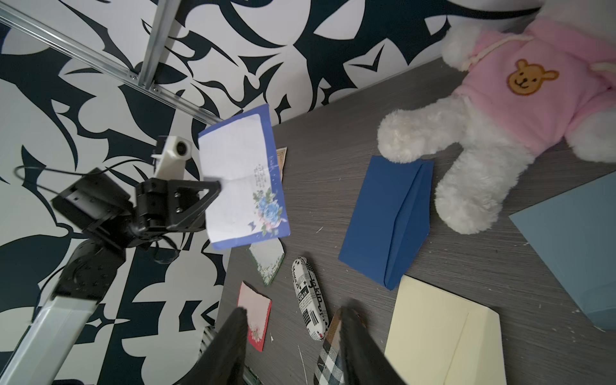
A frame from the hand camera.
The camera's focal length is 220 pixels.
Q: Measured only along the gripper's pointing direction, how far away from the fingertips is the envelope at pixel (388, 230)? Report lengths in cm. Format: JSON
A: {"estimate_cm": 26.6}
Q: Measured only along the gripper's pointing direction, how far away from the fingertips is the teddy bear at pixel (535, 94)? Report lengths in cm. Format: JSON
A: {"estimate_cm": 19.0}
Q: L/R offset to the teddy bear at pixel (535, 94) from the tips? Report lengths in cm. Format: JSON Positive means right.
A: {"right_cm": 25.4}
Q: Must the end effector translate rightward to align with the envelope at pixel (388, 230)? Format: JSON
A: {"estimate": true}
